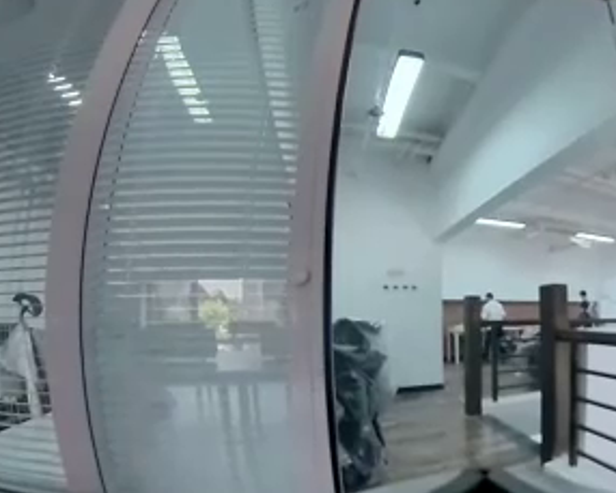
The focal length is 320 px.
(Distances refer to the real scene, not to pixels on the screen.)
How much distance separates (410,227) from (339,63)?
3700 millimetres

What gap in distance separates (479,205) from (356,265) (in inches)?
68.64

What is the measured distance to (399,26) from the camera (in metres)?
2.607

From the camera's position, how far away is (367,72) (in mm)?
3184

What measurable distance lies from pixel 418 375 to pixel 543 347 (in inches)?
95.98

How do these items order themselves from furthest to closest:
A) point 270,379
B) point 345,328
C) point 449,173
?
point 449,173 → point 345,328 → point 270,379

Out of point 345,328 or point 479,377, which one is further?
point 479,377

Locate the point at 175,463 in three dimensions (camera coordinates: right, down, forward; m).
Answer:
(-0.246, 0.332, 0.499)

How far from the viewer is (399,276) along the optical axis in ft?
13.072

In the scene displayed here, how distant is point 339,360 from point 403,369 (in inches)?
105.36

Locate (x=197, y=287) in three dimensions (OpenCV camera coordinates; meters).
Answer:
(-0.176, 0.060, 0.552)

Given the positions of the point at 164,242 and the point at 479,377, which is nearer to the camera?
the point at 164,242

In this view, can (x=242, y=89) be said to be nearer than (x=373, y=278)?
Yes

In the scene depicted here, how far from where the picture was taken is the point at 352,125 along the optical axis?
3.968 metres

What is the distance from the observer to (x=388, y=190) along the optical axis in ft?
13.898

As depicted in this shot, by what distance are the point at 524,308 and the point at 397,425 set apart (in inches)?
93.22

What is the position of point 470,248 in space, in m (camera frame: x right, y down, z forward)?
(2.012, -0.028, 3.819)

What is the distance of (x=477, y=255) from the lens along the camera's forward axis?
3.781 meters

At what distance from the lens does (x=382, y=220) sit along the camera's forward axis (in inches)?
163.47

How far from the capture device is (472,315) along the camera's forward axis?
2.787m

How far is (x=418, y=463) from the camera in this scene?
177.2 centimetres

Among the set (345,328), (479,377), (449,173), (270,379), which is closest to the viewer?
(270,379)

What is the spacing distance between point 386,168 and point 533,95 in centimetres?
244.2
